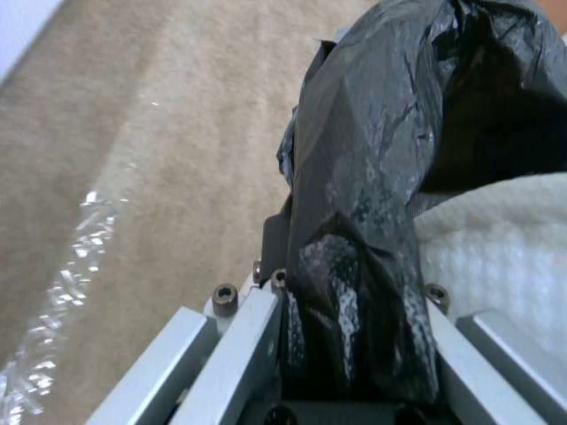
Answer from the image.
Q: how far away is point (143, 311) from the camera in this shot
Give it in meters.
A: 0.395m
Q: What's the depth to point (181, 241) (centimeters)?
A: 44.9cm
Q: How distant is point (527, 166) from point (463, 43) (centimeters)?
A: 7.1cm
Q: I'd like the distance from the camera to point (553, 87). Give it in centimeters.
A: 14.7cm
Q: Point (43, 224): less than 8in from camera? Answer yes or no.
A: no
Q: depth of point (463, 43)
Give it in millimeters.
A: 148mm
